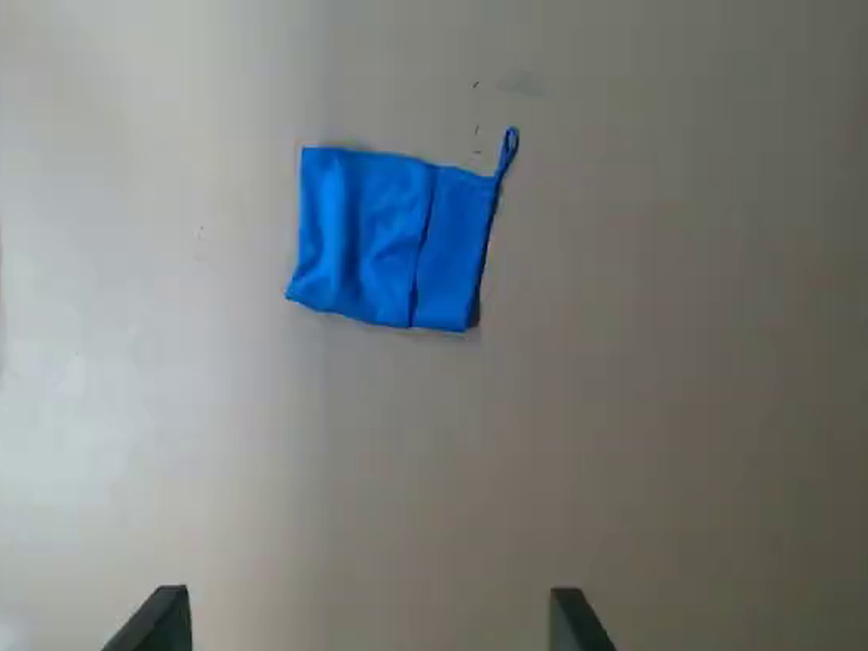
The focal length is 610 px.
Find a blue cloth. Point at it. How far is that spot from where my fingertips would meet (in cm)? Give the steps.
Where the fingertips would meet: at (374, 593), depth ≈ 15.6 cm
Blue cloth: at (393, 239), depth ≈ 54.9 cm
Forward = object depth − fingertip depth = 54.9 − 15.6 = 39.3 cm
Right of the fingertips ≈ -0.4 cm
Down from the fingertips ≈ -18.1 cm
Straight-line distance = √(forward² + right² + down²) = √(39.3² + (-0.4)² + (-18.1)²) = 43.3 cm
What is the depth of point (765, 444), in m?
0.58
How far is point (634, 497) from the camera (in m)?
0.59
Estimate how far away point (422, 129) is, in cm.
53.9
